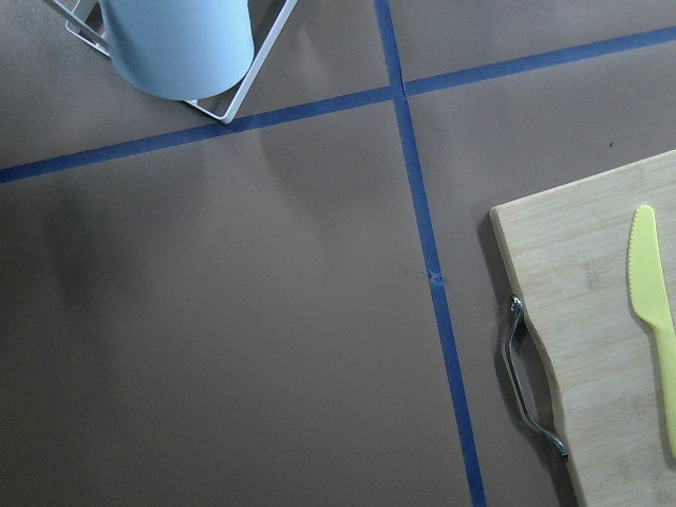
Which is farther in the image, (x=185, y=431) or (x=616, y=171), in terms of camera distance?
(x=185, y=431)

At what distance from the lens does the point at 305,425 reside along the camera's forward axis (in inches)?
13.61

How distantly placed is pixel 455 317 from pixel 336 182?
0.413 ft

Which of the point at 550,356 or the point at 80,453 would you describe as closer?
the point at 550,356

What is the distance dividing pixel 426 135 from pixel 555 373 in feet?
0.599

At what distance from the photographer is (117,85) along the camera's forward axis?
34.7 cm

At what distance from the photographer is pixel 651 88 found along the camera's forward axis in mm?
336

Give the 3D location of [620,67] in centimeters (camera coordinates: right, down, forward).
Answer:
(19.4, -13.0, 33.6)

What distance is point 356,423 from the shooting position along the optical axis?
345 millimetres

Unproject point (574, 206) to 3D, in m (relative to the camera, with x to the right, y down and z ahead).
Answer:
(0.156, -0.033, 0.325)

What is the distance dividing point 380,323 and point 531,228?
0.393ft

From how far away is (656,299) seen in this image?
0.322 m

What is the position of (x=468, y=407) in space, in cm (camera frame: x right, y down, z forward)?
(9.1, 10.5, 34.3)

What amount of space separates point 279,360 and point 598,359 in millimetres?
215

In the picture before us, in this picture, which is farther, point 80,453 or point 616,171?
point 80,453

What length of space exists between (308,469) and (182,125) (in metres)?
0.258

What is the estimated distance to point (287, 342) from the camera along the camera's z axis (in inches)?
13.61

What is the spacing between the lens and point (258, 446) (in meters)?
0.347

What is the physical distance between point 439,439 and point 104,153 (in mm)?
311

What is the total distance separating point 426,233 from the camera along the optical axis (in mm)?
342

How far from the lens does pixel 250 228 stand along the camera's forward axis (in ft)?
1.134
